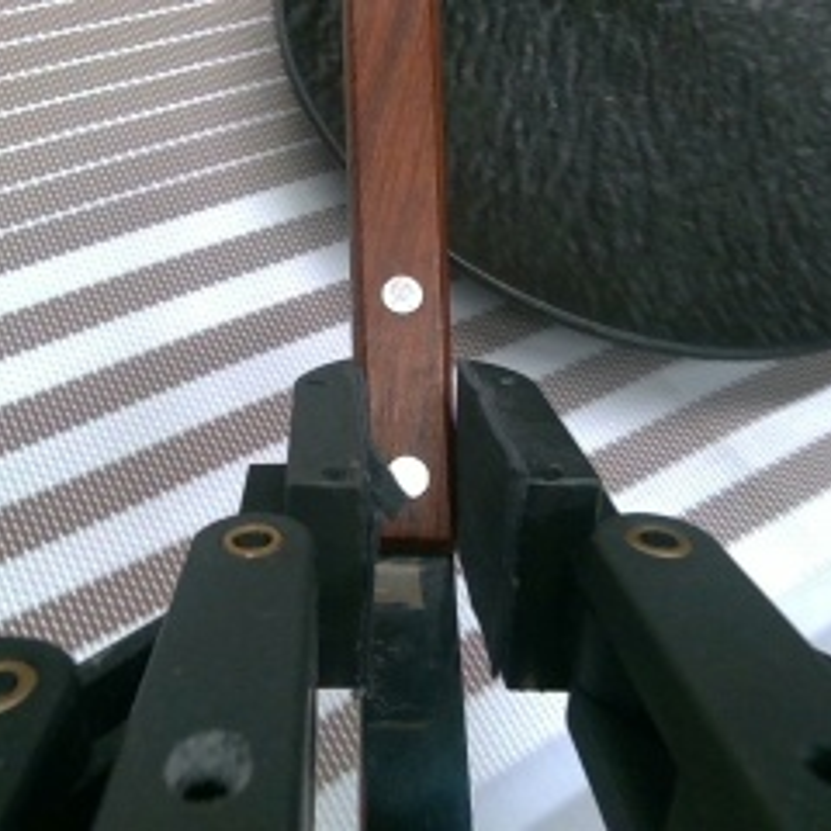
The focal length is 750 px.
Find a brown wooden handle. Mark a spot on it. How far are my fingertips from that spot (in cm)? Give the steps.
Where the fingertips would meet: at (399, 429), depth ≈ 11.2 cm
Brown wooden handle: at (410, 344), depth ≈ 10.1 cm
Ahead = object depth - fingertip depth = 10.1 - 11.2 = -1.1 cm
Right of the fingertips ≈ 0.1 cm
Down from the fingertips ≈ -1.2 cm
Straight-line distance = √(ahead² + right² + down²) = √((-1.1)² + 0.1² + (-1.2)²) = 1.6 cm
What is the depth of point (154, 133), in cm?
20.7
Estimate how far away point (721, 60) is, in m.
0.238
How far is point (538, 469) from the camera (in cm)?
7.6
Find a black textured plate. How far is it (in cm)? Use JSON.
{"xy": [718, 150], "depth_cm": 22.2}
